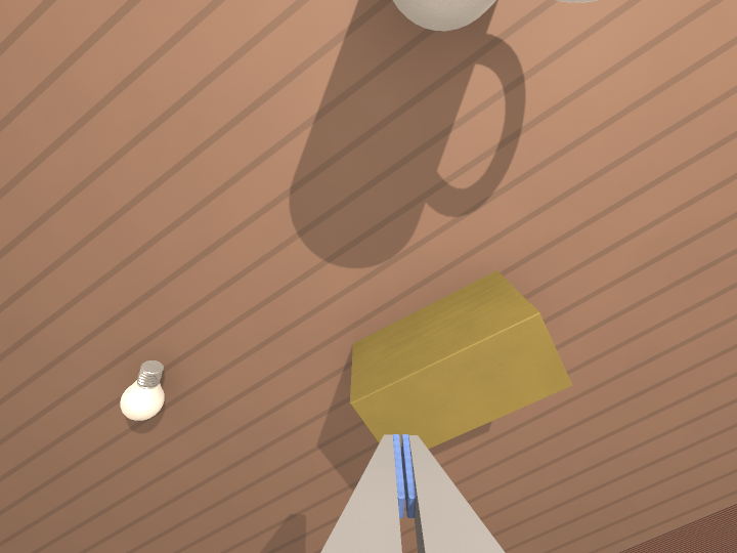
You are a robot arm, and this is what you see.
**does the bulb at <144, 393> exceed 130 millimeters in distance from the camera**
Yes

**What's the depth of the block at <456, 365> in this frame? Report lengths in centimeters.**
19.5 centimeters

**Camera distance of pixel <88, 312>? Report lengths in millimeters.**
252 millimeters

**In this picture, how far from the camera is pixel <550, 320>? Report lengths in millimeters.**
258 millimeters

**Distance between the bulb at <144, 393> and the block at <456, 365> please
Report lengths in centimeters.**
20.6 centimeters

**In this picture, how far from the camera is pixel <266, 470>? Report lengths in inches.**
11.9 inches

